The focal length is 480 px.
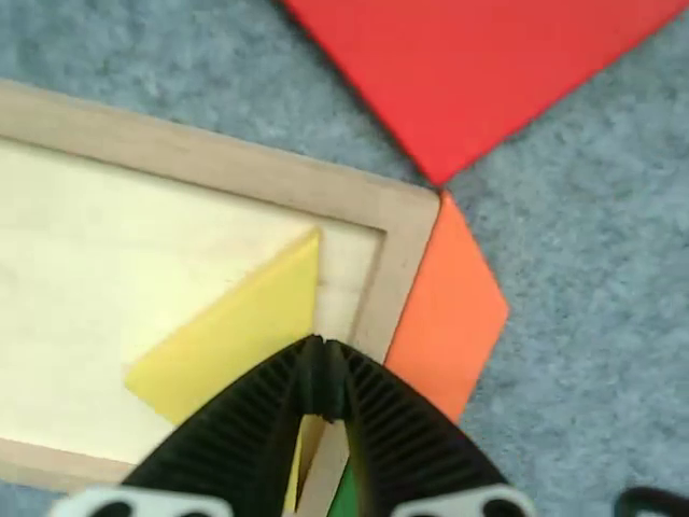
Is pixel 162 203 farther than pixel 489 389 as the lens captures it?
No

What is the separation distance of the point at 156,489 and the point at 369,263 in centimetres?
6.8

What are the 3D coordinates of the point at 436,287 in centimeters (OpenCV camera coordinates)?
(2.0, 0.7, 12.4)

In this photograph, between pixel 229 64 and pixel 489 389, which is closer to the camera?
pixel 229 64

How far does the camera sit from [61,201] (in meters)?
0.117

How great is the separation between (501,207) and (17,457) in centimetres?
16.0

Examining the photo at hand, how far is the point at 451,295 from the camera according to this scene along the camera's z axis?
125 millimetres

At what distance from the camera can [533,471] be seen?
0.153m

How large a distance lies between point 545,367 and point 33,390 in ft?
0.482

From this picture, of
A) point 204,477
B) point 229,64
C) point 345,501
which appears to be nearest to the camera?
point 204,477

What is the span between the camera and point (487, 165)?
0.111m

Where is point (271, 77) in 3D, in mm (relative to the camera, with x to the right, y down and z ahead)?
(-19, -39, 105)

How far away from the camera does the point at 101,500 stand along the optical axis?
71 millimetres

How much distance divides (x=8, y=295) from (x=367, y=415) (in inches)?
4.00

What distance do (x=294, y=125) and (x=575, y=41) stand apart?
5.9cm

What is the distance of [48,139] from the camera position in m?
0.108

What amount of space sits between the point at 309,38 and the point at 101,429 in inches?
5.00

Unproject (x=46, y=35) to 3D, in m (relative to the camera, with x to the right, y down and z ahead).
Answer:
(-0.066, -0.048, 0.103)

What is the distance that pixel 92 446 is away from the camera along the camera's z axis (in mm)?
151

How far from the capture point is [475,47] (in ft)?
0.308

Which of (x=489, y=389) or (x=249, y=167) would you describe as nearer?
(x=249, y=167)

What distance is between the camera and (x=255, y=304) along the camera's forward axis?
0.122 m

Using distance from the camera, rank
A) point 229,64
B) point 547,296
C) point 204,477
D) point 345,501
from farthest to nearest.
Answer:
point 345,501 > point 547,296 > point 229,64 > point 204,477
